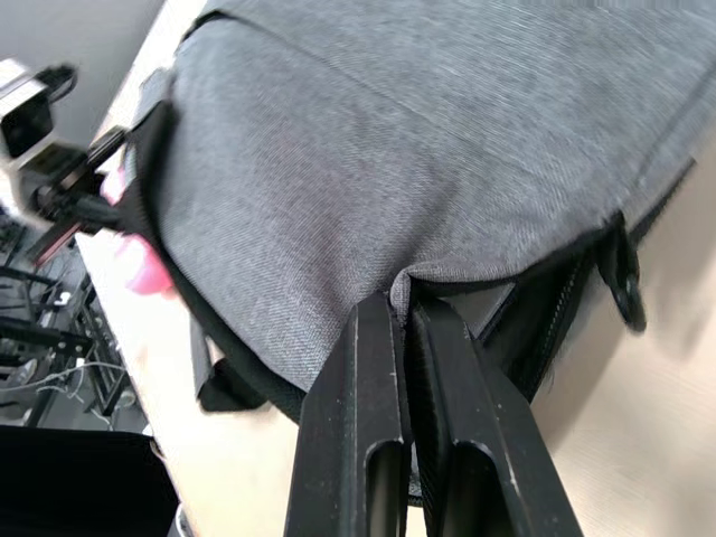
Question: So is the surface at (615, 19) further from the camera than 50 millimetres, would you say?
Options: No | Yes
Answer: Yes

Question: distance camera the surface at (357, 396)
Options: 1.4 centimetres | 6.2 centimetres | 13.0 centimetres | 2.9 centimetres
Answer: 6.2 centimetres

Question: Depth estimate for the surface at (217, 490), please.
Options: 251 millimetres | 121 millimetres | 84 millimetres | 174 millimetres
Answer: 251 millimetres

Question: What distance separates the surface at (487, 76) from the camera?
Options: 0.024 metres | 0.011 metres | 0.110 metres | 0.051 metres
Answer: 0.110 metres

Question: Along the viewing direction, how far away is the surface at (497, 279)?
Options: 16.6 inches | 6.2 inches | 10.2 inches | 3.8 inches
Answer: 3.8 inches

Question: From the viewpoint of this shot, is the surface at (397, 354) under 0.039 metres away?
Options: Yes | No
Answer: No

